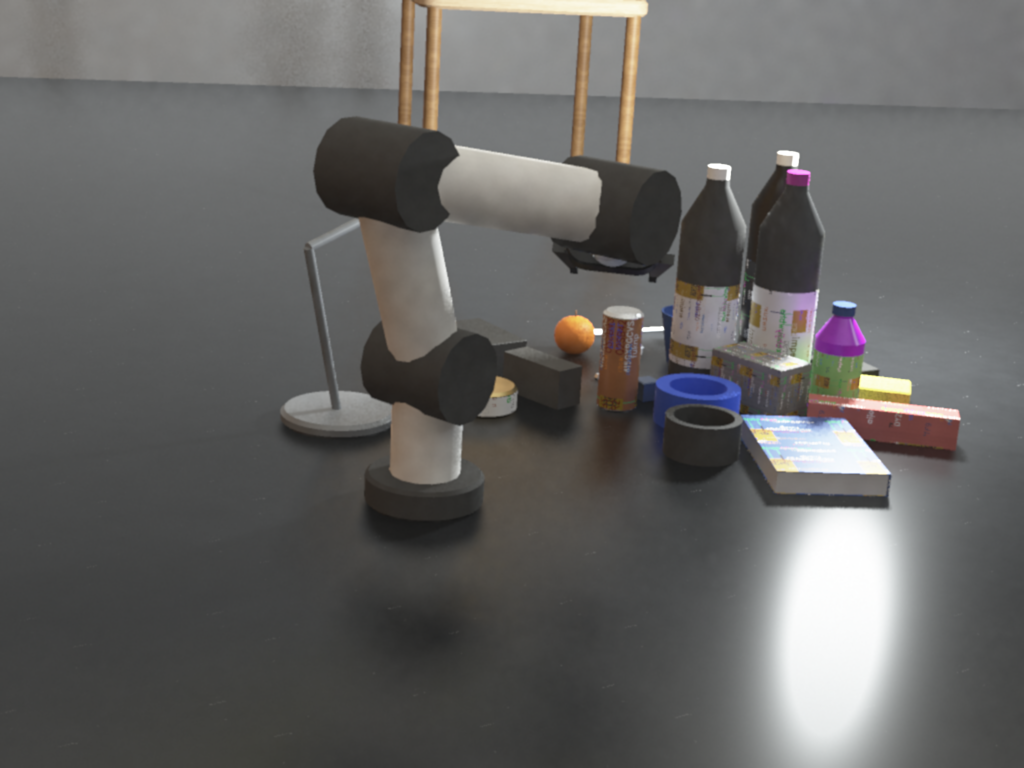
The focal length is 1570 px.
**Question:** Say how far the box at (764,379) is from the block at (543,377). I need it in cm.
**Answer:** 29 centimetres.

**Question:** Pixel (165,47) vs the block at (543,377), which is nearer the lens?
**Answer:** The block at (543,377).

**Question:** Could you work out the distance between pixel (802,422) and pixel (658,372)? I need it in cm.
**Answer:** 32 centimetres.

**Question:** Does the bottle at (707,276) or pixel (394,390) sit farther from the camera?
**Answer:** The bottle at (707,276).

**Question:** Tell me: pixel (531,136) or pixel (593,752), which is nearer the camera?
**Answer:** Pixel (593,752).

